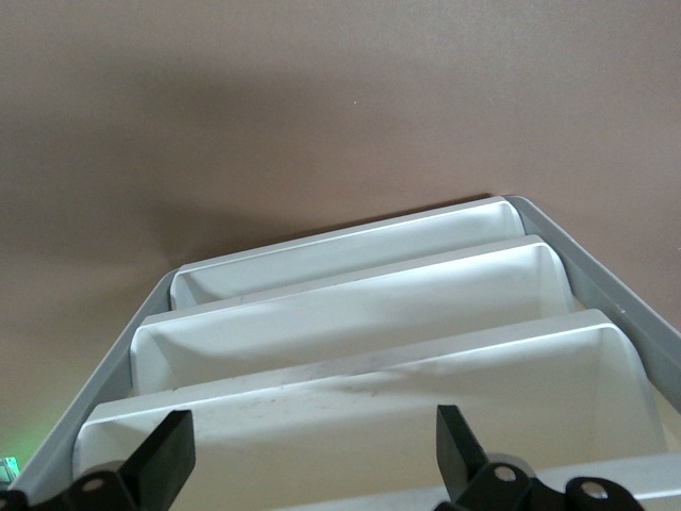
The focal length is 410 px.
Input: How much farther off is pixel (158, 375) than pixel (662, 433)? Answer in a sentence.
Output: Depth difference is 3.7 inches.
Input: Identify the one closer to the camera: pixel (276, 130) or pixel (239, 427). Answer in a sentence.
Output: That would be pixel (239, 427).
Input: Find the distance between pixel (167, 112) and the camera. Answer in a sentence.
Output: That's 10.6 inches.
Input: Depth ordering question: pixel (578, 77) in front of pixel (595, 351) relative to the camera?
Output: no
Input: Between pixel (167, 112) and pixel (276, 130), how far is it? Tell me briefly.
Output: Close to 2.8 inches.
